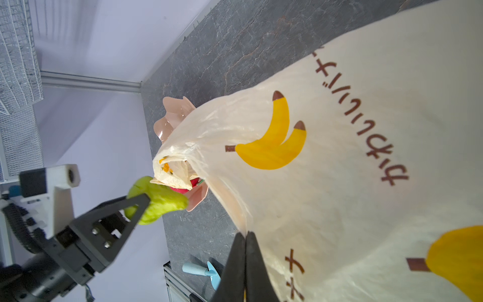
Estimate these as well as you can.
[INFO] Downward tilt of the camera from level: 47 degrees
